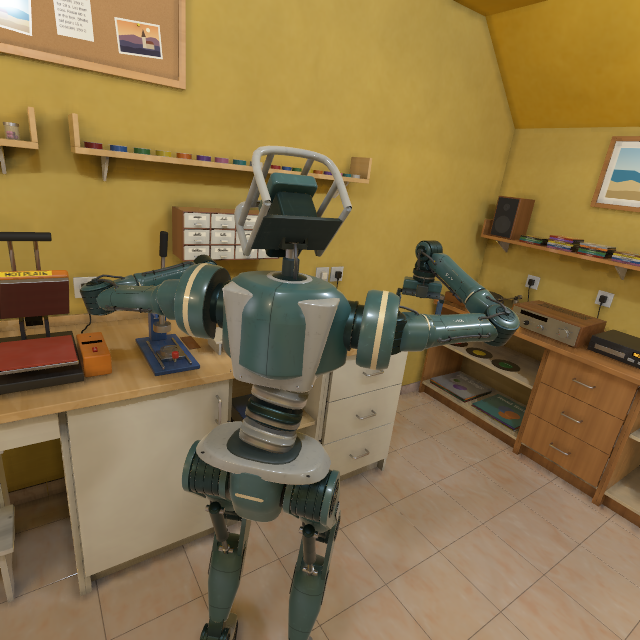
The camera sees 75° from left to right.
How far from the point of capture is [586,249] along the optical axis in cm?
232.2

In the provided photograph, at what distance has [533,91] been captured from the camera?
8.074 feet

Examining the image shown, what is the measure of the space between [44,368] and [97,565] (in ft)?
2.419

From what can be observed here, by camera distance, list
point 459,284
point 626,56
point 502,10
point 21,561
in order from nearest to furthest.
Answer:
point 459,284 → point 21,561 → point 626,56 → point 502,10

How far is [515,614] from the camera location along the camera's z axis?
1551mm

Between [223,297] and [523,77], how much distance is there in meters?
2.484

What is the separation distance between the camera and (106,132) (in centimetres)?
150.7

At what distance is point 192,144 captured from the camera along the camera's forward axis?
66.26 inches

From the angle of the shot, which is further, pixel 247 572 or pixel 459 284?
pixel 247 572

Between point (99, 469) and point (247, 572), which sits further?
point (247, 572)

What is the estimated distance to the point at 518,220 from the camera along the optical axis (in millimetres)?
2660

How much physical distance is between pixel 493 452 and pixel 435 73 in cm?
220.1

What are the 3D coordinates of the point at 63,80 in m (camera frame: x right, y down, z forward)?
(-0.866, -0.808, 1.391)

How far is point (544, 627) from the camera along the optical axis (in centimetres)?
151.6

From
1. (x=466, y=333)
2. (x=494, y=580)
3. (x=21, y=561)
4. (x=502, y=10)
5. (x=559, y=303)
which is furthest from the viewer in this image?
(x=559, y=303)

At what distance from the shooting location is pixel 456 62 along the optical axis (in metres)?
2.298

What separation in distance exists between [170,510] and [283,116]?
5.554 ft

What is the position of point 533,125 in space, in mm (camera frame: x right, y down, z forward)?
(1370, -1248, 2646)

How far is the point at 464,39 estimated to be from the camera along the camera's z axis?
2.275 m

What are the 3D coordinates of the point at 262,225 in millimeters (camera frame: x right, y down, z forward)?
(-113, -186, 814)

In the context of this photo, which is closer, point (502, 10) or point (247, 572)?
point (247, 572)

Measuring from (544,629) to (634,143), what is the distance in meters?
2.375

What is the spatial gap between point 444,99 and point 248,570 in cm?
254.3
